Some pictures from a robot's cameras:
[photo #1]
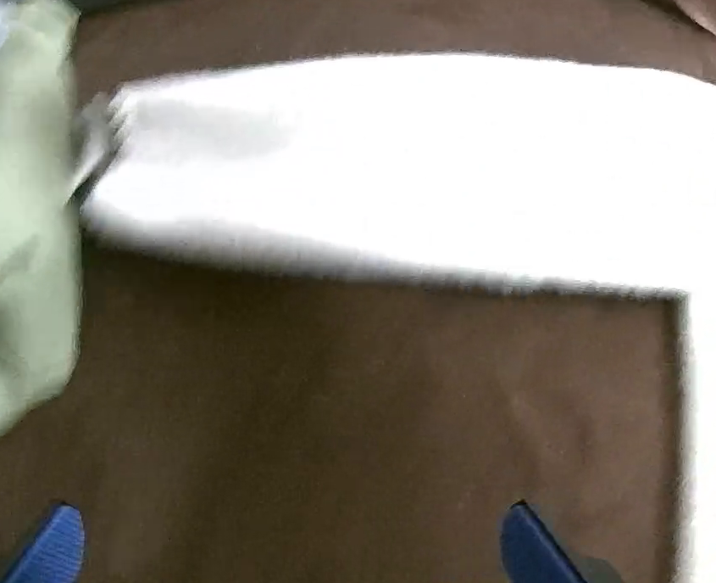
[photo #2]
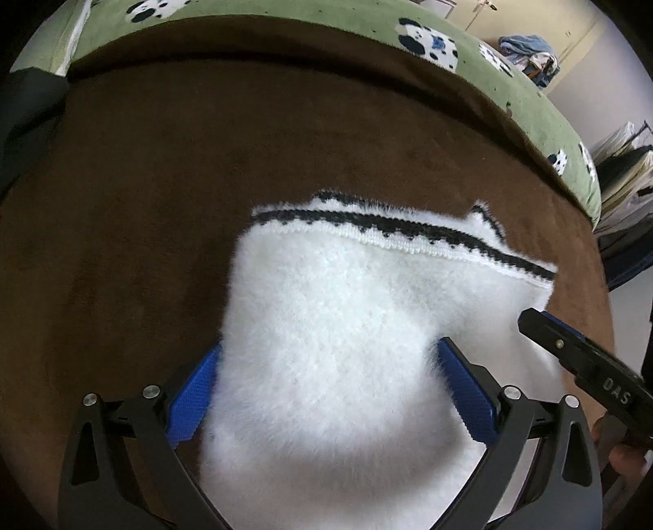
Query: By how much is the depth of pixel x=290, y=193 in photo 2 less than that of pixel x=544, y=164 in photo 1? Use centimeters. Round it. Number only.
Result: 12
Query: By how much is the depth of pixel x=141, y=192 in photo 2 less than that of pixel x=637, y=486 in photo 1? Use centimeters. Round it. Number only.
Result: 6
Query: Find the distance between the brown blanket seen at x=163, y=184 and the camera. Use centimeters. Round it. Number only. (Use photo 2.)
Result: 15
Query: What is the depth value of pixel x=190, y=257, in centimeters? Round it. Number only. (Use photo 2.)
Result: 14
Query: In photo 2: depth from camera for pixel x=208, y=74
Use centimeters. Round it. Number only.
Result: 20
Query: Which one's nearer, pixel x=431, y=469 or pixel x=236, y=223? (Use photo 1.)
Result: pixel x=431, y=469
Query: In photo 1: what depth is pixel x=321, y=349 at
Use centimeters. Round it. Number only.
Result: 22
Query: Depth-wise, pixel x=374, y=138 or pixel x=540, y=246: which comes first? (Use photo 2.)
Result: pixel x=374, y=138
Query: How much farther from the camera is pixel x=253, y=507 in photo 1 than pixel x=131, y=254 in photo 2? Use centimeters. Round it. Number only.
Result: 5
